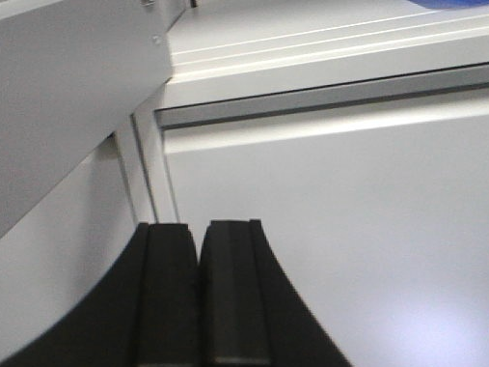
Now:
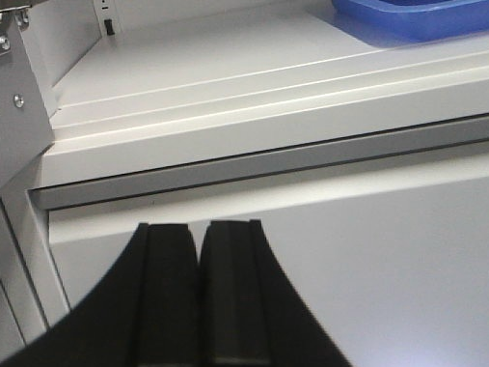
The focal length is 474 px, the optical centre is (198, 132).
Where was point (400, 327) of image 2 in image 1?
[439, 236]
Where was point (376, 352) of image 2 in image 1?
[418, 256]
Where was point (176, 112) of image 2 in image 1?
[265, 55]
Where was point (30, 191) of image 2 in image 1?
[155, 111]
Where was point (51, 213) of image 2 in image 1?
[166, 131]
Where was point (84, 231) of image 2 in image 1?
[190, 145]
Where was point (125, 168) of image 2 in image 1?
[226, 96]
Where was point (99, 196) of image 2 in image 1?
[204, 117]
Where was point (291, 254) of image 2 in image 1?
[352, 170]
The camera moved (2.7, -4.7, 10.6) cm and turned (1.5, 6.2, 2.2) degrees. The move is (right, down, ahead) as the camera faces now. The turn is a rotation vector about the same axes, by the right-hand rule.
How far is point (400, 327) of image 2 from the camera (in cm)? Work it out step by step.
In image 1: (439, 236)
Lens distortion: small
Corrected for the turn = (439, 236) rotated by (-1.5, -6.2, -2.2) degrees = (383, 236)
Shift in y = 236 - 327 = -91 px
Pixels from centre = 236 - 132 = 104 px
Depth = (focal length * move down - pixels from centre * move ahead) / shift = (474 * (-4.7) - 104 * 10.6) / (-91) = (-2227.8 - 1102.4) / (-91) = -3330.2 / (-91) = 36.6 cm
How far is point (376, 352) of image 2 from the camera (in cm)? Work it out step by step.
In image 1: (418, 256)
Lens distortion: small
Corrected for the turn = (418, 256) rotated by (-1.5, -6.2, -2.2) degrees = (364, 256)
Shift in y = 256 - 352 = -96 px
Pixels from centre = 256 - 132 = 124 px
Depth = (focal length * move down - pixels from centre * move ahead) / shift = (474 * (-4.7) - 124 * 10.6) / (-96) = (-2227.8 - 1314.4) / (-96) = -3542.2 / (-96) = 36.9 cm
